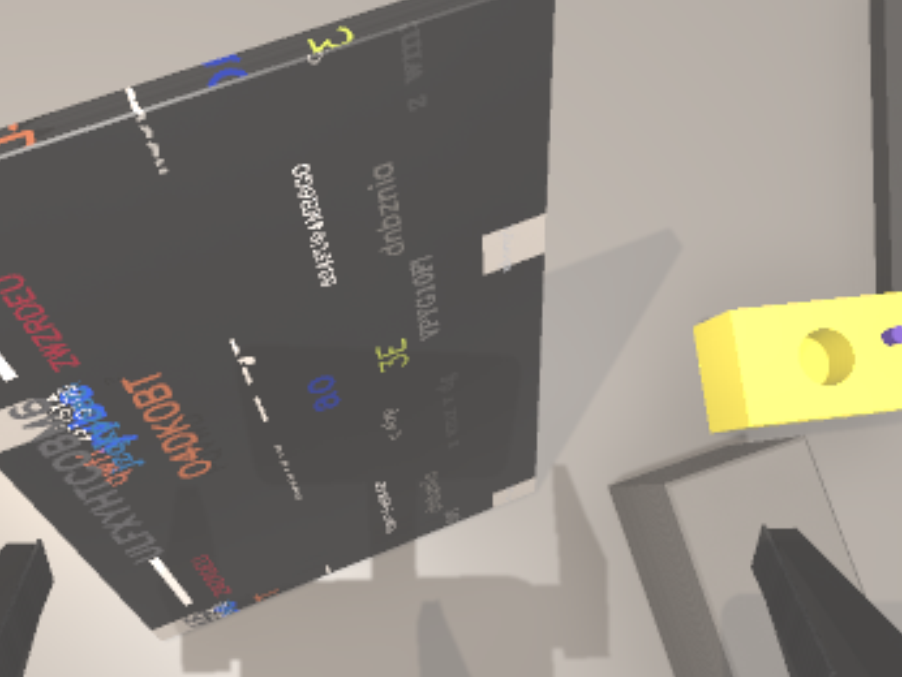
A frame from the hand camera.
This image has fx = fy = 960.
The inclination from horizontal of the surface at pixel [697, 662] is 90°.
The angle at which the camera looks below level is 78°.
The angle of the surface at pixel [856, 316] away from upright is 90°.
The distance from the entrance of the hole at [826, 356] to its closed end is 1.8 centimeters.
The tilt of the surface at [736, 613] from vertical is 90°.
